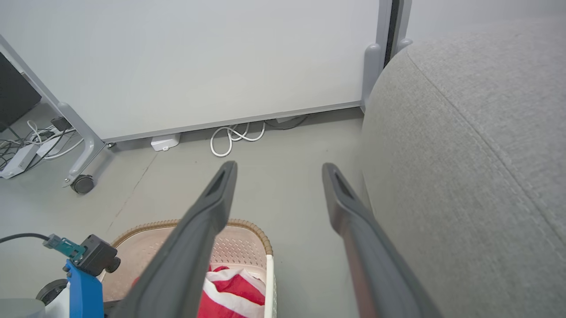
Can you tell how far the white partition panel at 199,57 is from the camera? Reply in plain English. 57.2 centimetres or so.
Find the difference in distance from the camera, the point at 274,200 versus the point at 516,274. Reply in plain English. Estimated 45.0 centimetres.
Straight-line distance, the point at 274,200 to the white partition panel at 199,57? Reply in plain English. It's about 42.8 centimetres.
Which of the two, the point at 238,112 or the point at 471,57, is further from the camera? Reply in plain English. the point at 238,112
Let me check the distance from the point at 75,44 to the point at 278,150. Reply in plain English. Estimated: 62.0 centimetres.
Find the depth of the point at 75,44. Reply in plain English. Depth: 54.1 centimetres.
